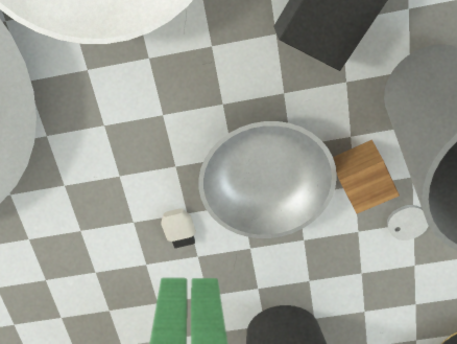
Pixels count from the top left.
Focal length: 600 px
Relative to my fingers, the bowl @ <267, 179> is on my right.
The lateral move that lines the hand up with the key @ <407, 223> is 15 cm to the right.
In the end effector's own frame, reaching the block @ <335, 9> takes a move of 8 cm to the right, 3 cm up and 19 cm forward.
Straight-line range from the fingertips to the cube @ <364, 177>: 23 cm.
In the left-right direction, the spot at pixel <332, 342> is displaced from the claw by 11 cm to the right.
